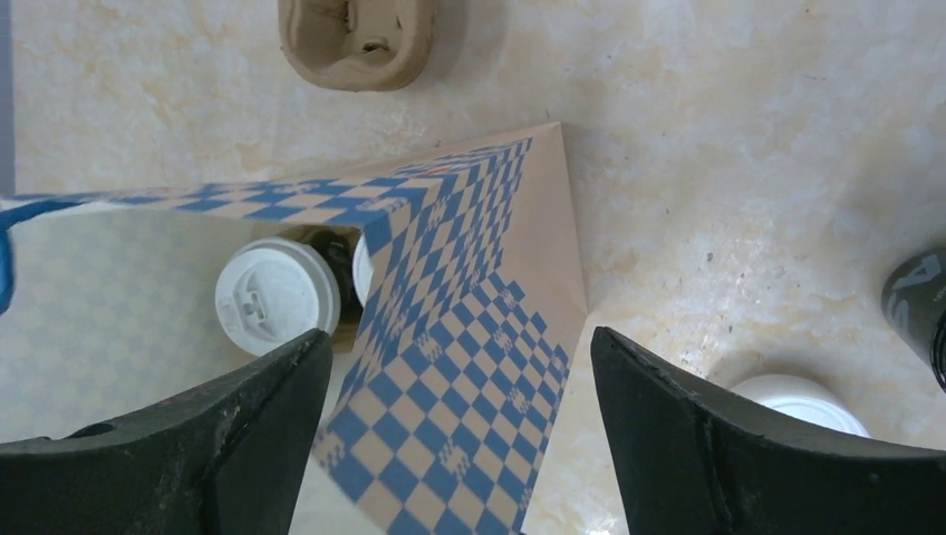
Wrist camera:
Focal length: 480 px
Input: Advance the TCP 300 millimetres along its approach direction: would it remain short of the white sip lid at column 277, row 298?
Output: no
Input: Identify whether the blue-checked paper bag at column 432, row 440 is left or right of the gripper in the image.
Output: left
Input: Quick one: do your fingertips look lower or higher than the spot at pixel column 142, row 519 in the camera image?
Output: higher
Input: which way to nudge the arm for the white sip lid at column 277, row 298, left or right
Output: left
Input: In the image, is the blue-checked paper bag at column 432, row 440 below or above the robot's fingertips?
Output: below
